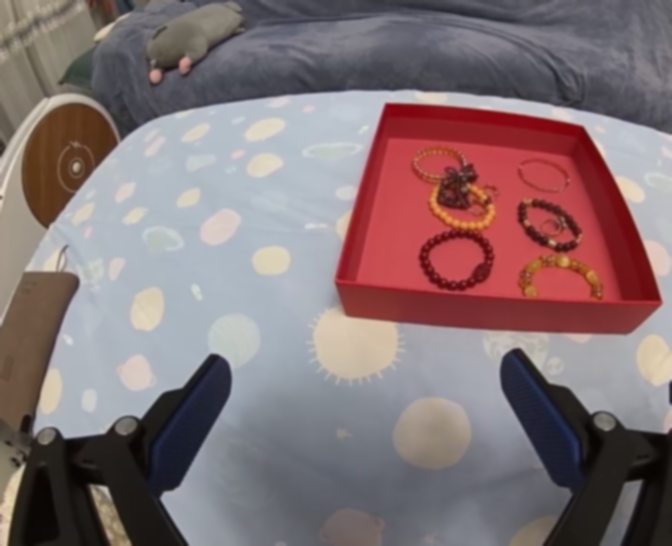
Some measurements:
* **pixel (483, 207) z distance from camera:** 0.288 m.
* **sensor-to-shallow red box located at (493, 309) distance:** 0.198 m.
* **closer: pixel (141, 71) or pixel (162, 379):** Pixel (162, 379).
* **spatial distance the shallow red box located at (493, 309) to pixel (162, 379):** 0.255 m.
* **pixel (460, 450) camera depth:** 0.179 m.
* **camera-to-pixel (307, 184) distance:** 0.346 m.
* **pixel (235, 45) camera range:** 0.902 m.
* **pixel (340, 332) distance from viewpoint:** 0.242 m.
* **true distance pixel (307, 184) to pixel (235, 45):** 0.927 m.
